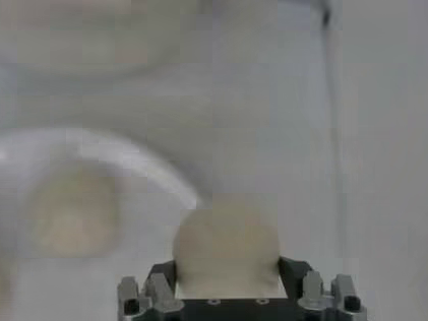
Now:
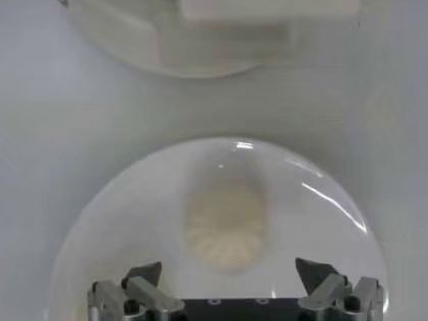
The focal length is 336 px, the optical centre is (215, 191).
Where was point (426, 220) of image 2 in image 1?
[277, 224]
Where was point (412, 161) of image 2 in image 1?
[265, 169]
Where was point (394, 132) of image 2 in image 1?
[250, 143]
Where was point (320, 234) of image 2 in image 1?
[172, 229]
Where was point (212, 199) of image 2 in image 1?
[63, 189]
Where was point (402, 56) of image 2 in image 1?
[259, 80]
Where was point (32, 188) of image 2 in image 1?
out of view
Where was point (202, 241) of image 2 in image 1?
[49, 230]
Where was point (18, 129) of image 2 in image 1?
out of view
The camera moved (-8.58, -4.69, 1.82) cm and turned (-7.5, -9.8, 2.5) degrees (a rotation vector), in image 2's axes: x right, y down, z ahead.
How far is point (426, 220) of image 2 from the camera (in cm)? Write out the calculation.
Match in image 1: (277, 224)
Lens distortion: small
Corrected for the turn = (277, 224) rotated by (7.5, 9.8, -2.5) degrees = (339, 176)
Disparity in x = 339 - 426 = -87 px
Pixels from centre = 339 - 215 = 124 px
Depth = (focal length * move right - pixels from centre * move ahead) / disparity = (336 * (-8.58) - 124 * 1.82) / (-87) = (-2882.88 - 225.68) / (-87) = -3108.56 / (-87) = 35.7 cm
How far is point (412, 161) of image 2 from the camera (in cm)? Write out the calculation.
Match in image 1: (265, 169)
Lens distortion: small
Corrected for the turn = (265, 169) rotated by (7.5, 9.8, -2.5) degrees = (325, 119)
Disparity in x = 325 - 412 = -87 px
Pixels from centre = 325 - 215 = 110 px
Depth = (focal length * move right - pixels from centre * move ahead) / disparity = (336 * (-8.58) - 110 * 1.82) / (-87) = (-2882.88 - 200.2) / (-87) = -3083.08 / (-87) = 35.4 cm
